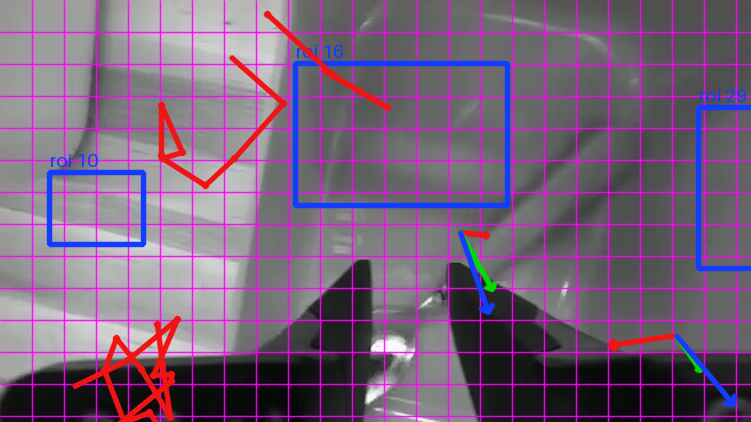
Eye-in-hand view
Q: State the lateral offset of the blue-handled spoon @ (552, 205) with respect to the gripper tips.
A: Right by 6cm
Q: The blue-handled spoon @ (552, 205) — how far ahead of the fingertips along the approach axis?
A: 5cm
